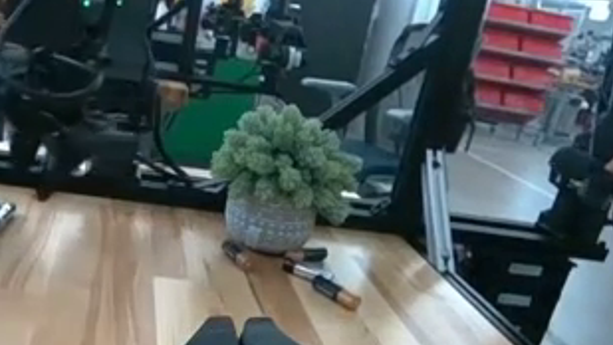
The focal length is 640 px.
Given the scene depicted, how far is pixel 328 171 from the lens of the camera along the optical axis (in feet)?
2.155

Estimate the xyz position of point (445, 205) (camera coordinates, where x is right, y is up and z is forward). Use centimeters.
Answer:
(15.9, -4.0, 79.8)

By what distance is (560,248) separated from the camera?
35.42 inches

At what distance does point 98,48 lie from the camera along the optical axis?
0.556 metres

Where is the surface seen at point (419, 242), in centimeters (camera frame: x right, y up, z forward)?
(13.5, -8.8, 82.4)

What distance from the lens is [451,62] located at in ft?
2.600

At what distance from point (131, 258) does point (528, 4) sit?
493.8cm

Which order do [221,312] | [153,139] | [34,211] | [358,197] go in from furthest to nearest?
[358,197]
[153,139]
[34,211]
[221,312]

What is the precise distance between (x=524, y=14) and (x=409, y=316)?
4.842m

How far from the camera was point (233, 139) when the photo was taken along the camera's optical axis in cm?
66.0

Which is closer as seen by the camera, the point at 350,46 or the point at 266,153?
the point at 266,153

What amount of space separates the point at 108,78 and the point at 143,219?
0.518ft

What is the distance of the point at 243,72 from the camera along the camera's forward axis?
212.5cm

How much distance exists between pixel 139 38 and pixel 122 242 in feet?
0.750

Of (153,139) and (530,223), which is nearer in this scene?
(153,139)

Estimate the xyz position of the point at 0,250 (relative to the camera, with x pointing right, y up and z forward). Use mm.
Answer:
(-272, -68, 534)

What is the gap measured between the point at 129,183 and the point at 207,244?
0.477 ft

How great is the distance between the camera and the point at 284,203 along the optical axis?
2.128 ft

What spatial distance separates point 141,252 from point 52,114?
0.155 meters

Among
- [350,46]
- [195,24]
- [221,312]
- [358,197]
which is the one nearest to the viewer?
[221,312]

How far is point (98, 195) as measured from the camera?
730 mm

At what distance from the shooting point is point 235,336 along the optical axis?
95 millimetres

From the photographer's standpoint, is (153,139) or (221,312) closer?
(221,312)
